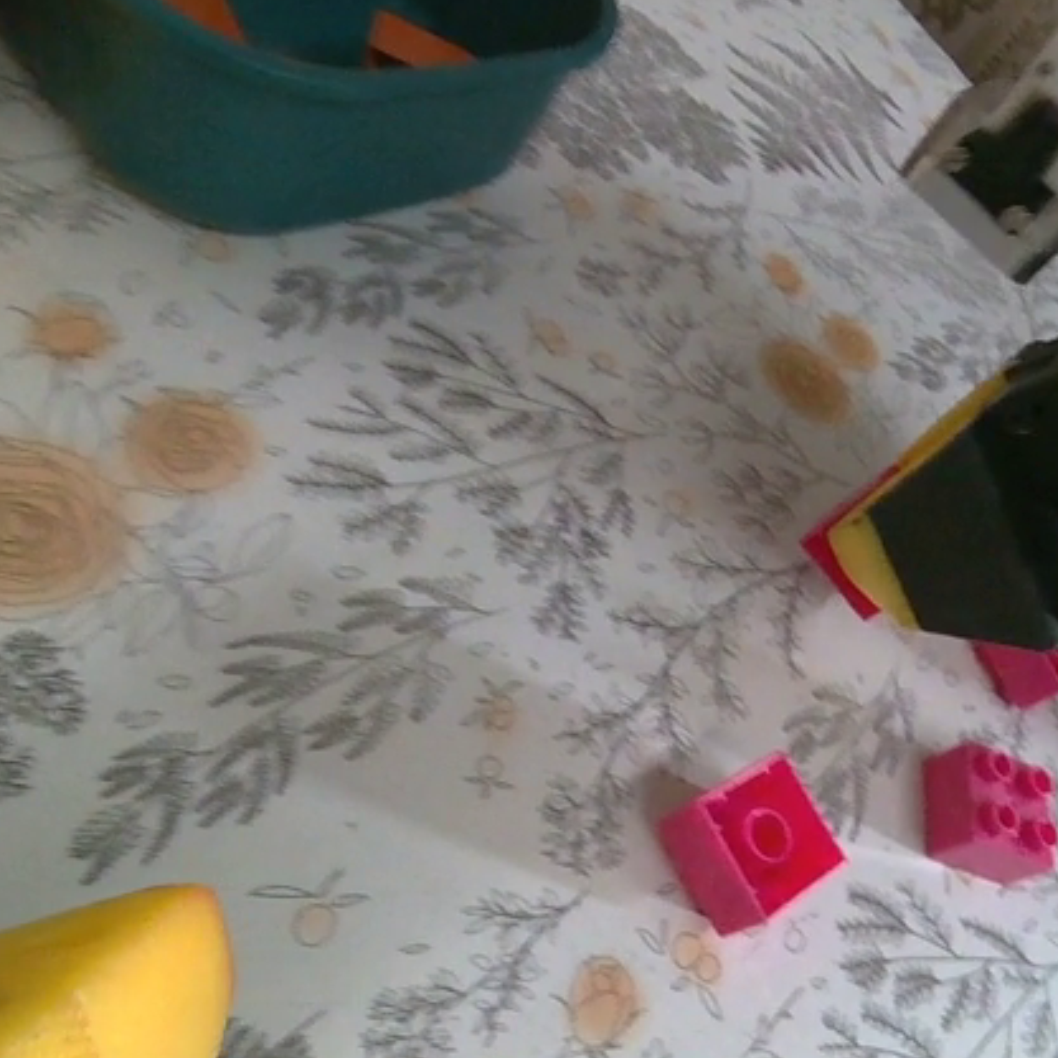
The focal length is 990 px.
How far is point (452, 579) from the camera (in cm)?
25.2
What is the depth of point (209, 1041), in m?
0.092
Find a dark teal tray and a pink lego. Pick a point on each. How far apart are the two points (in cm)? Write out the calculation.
Dark teal tray: pixel (260, 138), depth ~ 23.4 cm
Pink lego: pixel (749, 843), depth ~ 23.1 cm
Difference in the image plane ~ 20.3 cm
Depth difference = 23.4 - 23.1 = 0.3 cm
Distance = sqrt(difference in the image plane**2 + depth difference**2) = sqrt(20.3**2 + 0.3**2) = 20.3 cm
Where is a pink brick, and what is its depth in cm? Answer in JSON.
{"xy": [1026, 678], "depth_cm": 33.0}
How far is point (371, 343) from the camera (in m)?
0.276
